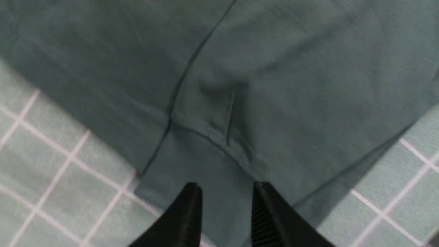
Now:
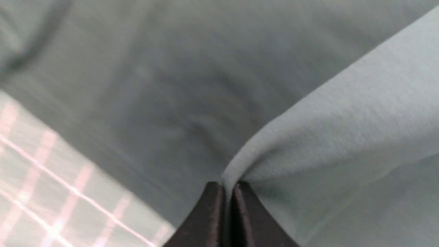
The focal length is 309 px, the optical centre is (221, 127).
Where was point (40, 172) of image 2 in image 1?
out of view
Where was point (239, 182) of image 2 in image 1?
on the gripper
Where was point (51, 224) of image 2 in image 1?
out of view
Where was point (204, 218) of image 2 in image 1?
on the gripper
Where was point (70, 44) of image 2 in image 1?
out of view
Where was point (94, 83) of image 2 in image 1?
out of view
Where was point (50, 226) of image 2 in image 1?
out of view
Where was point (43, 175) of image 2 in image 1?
out of view
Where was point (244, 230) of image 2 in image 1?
on the gripper
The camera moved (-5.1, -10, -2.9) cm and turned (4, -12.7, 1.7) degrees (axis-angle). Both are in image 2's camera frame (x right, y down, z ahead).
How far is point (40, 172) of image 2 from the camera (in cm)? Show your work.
Same point in image 1: out of view, so can't triangulate
Depth by eye ≈ 25.6 cm
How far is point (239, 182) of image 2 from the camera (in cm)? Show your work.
Same point in image 1: it moves with the camera, so can't triangulate
Depth by eye ≈ 11.4 cm
